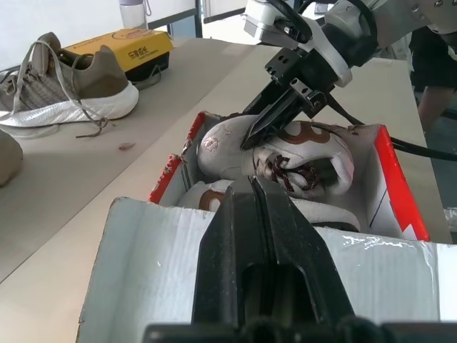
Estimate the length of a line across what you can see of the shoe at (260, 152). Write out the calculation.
True size ≈ 14.3 cm
Edge pixels: (200, 142), (352, 168)
Size in the image = √((352 - 200)² + (168 - 142)²) = 154 px
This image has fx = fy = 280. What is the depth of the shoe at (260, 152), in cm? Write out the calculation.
Distance = focal length · true size / size in the image = 280 · 14.3 / 154 = 26.0 cm
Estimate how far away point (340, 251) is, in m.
0.118
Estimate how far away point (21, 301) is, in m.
0.215
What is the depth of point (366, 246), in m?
0.120
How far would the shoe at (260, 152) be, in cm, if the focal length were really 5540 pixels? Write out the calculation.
Distance = focal length · true size / size in the image = 5540 · 14.3 / 154 = 514.4 cm
